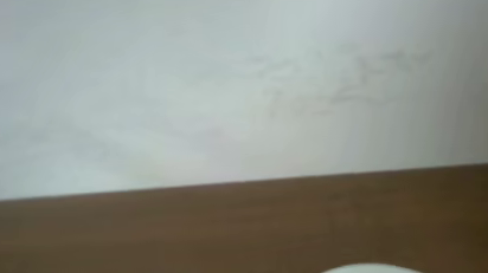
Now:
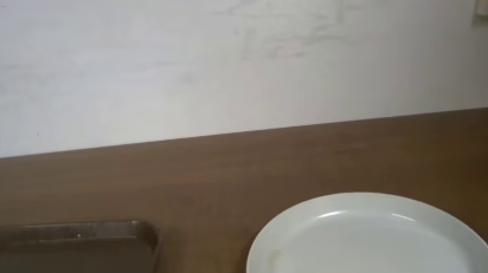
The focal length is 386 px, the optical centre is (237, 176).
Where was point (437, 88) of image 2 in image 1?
[452, 143]
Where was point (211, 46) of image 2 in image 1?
[238, 104]
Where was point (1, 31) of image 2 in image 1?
[45, 88]
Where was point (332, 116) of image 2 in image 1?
[350, 167]
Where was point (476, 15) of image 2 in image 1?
out of view
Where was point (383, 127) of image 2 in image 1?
[399, 180]
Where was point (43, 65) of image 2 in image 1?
[82, 118]
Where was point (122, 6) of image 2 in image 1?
[157, 68]
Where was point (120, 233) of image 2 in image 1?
out of view
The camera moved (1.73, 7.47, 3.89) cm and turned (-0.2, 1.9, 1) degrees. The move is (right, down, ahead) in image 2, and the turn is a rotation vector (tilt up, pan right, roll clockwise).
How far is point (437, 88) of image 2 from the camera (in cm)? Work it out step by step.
Same point in image 1: (452, 143)
Lens distortion: small
Without the rotation = (452, 143) rotated by (0.2, -1.9, -1) degrees = (435, 139)
Parallax in y = 139 − 88 = 51 px
Pixels from centre = 139 − 176 = -37 px
Depth = (focal length × move down − pixels from centre × move ahead) ÷ parallax = (386 × 7.47 − (-37) × 3.89) ÷ 51 = (2883.42 − (-143.93)) ÷ 51 = 3027.35 ÷ 51 = 59.4 cm
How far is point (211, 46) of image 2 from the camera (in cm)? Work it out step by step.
Same point in image 1: (238, 104)
Lens distortion: small
Without the rotation = (238, 104) rotated by (0.2, -1.9, -1) degrees = (224, 103)
Parallax in y = 103 − 46 = 57 px
Pixels from centre = 103 − 176 = -73 px
Depth = (focal length × move down − pixels from centre × move ahead) ÷ parallax = (386 × 7.47 − (-73) × 3.89) ÷ 57 = (2883.42 − (-283.97)) ÷ 57 = 3167.39 ÷ 57 = 55.6 cm
